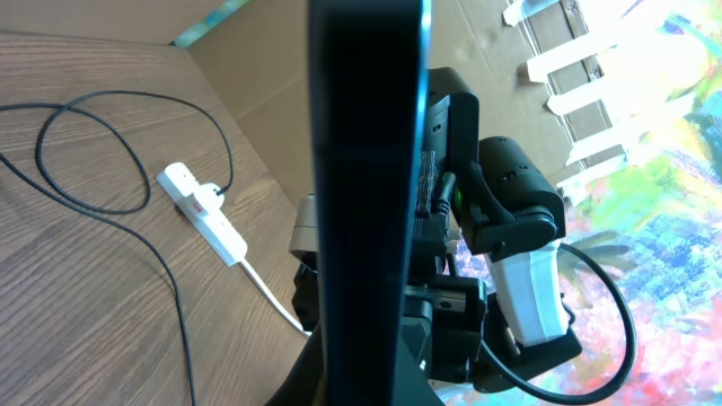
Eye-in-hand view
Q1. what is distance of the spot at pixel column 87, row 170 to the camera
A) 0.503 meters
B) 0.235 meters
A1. A

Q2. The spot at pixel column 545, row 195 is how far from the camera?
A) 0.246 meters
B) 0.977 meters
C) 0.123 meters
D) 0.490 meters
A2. A

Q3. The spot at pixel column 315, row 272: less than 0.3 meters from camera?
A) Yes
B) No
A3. A

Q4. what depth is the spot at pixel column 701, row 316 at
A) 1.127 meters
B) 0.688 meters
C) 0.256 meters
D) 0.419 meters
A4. A

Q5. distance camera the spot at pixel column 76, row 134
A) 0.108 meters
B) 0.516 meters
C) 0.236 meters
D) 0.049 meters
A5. B

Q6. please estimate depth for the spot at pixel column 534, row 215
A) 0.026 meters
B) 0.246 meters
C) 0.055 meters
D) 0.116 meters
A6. B

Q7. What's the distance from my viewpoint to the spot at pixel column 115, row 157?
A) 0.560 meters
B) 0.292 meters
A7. A

